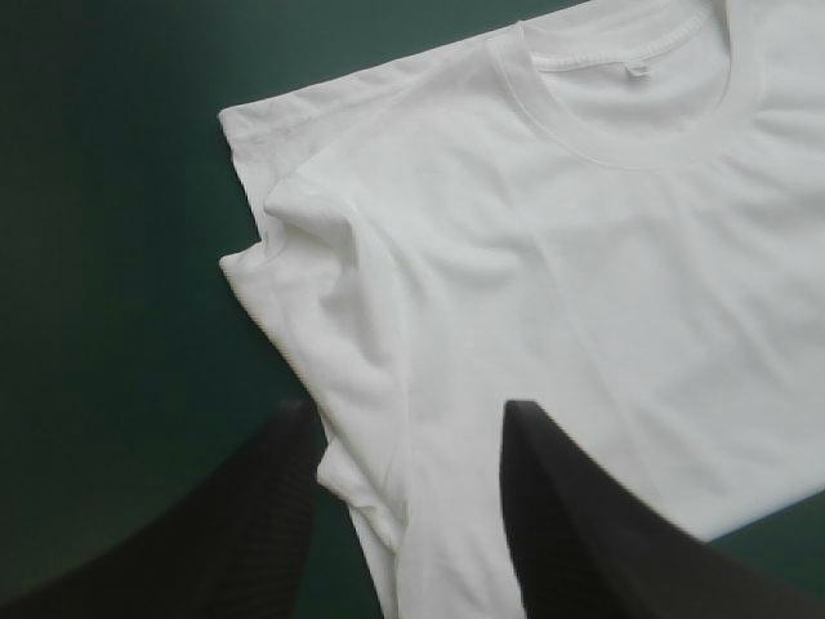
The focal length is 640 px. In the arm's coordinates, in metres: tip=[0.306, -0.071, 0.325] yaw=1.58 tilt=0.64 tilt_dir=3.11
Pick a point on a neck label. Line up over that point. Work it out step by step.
Neck label: pixel (632, 72)
Spot straight below the gripper: (403, 453)
Error right in the image ≈ 0.153 m
Error up in the image ≈ 0.231 m
Image right, in the arm's axes = (cos(yaw), sin(yaw)) = (cos(1.58), sin(1.58)) = (-0.009, 1.000)
Image up, in the arm's axes = (-sin(yaw), cos(yaw)) = (-1.000, -0.009)
Move = error right × image right + error up × image up = 0.153 × (-0.009, 1.000) + 0.231 × (-1.000, -0.009) = (-0.232, 0.151) m
Goal = tip + move = (0.306, -0.071) + (-0.232, 0.151) = (0.074, 0.080) m
Length of the move = √((-0.232)² + 0.151²) = 0.277 m
Lined up already (within 0.02 m)? 0.277 ≥ 0.02, so no
